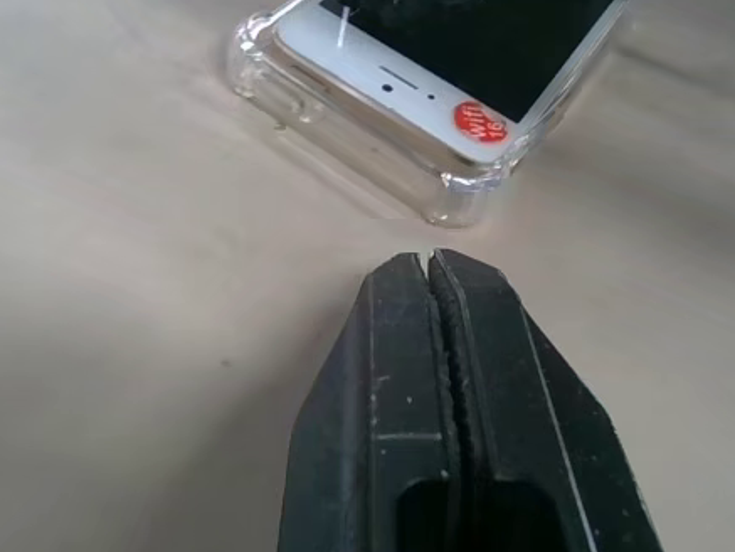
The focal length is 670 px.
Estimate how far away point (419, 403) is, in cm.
6.3
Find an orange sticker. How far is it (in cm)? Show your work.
Location: (476, 123)
Opposite edges: (456, 106), (501, 141)
Span in pixels = sqrt((501 - 456)^2 + (141 - 106)^2) = 57 px
True span: about 1.1 cm
Distance = focal length * true span / span in pixels = 670 * 1.1 / 57 = 12.9 cm
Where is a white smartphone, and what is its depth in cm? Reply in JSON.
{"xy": [470, 81], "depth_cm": 13.5}
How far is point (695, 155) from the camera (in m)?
0.16
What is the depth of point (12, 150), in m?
0.10
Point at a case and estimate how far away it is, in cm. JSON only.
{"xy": [451, 191], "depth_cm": 12.2}
